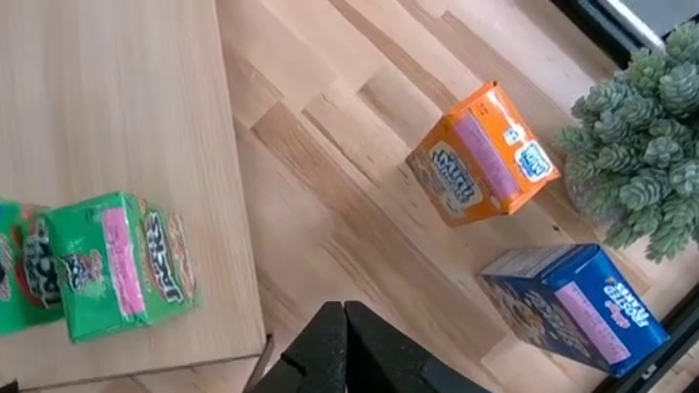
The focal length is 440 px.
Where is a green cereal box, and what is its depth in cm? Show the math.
Location: (118, 247)
Endpoints: (107, 194), (137, 327)
Size in the image = sqrt((137 - 107)^2 + (327 - 194)^2) = 136 px
Actual size: about 7.0 cm
Depth = focal length * actual size / size in the image = 440 * 7.0 / 136 = 22.6 cm
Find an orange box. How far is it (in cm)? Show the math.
Location: (479, 162)
Endpoints: (446, 115), (512, 211)
Size in the image = sqrt((512 - 446)^2 + (211 - 115)^2) = 116 px
Actual size: about 7.2 cm
Depth = focal length * actual size / size in the image = 440 * 7.2 / 116 = 27.3 cm
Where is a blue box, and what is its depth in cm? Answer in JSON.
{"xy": [569, 304], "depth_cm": 26.3}
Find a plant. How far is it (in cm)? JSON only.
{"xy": [646, 146], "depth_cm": 28.3}
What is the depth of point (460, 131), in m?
0.270
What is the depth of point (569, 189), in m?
0.377
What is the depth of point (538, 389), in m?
0.382
